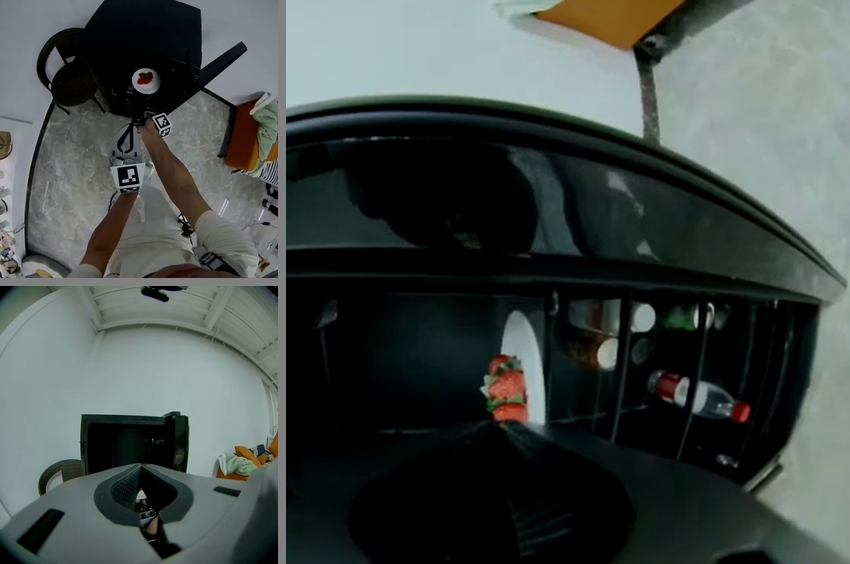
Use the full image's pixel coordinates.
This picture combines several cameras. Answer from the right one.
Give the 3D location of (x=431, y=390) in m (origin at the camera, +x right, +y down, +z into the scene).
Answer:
(-0.229, 0.191, 0.332)

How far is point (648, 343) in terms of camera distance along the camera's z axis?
0.430 m

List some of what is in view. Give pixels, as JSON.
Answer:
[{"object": "plate", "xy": [523, 345]}]

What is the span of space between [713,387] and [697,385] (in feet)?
0.667

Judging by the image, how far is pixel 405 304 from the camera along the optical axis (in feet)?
1.052

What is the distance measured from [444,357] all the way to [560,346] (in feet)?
0.705

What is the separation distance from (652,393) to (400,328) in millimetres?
543

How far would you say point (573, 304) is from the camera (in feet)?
1.412

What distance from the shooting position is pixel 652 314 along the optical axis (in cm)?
33.7

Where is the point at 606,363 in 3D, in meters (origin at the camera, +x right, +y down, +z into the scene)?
(0.065, 0.130, 0.371)

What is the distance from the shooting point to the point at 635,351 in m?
0.412

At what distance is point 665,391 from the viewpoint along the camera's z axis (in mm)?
481

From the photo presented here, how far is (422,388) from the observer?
1.068 feet

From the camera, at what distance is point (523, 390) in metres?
0.185

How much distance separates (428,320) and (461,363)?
0.310 ft
